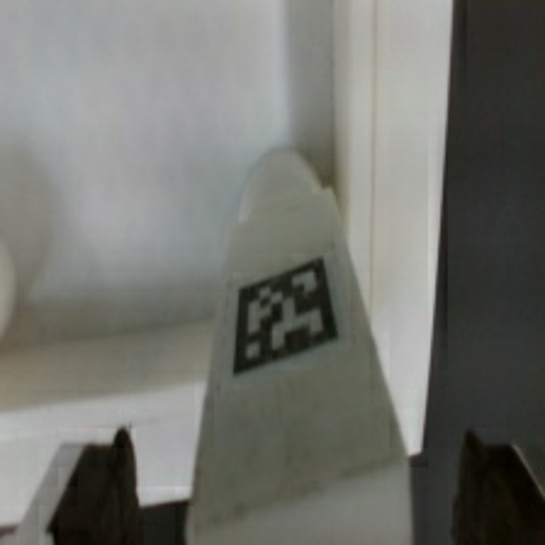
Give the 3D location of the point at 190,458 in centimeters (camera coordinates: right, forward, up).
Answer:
(-3.1, 13.8, -3.8)

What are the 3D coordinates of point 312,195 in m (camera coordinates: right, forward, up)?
(0.011, 0.117, 0.012)

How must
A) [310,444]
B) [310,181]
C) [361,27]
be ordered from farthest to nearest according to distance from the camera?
[310,181]
[361,27]
[310,444]

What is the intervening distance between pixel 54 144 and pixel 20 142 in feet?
0.04

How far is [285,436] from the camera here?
0.06 meters

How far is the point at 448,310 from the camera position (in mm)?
161

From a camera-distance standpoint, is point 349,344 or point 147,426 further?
point 147,426

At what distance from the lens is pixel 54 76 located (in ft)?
0.42

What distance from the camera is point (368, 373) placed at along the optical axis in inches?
2.65

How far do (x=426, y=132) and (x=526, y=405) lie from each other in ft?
0.35

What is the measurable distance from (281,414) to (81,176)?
0.346ft

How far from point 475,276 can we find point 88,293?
6.06 inches

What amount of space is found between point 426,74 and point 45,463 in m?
0.14

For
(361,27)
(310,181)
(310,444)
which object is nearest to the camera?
(310,444)

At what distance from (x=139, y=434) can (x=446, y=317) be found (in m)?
0.12

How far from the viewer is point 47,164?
5.35 inches

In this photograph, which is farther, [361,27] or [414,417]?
[414,417]

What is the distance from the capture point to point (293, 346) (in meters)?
0.08

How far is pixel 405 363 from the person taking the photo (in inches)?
5.31

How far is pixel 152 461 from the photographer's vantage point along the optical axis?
0.14 m

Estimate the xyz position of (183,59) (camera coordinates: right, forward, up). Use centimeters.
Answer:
(-3.2, 13.1, 4.0)

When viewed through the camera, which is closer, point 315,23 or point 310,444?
point 310,444

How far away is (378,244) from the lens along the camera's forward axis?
0.12m
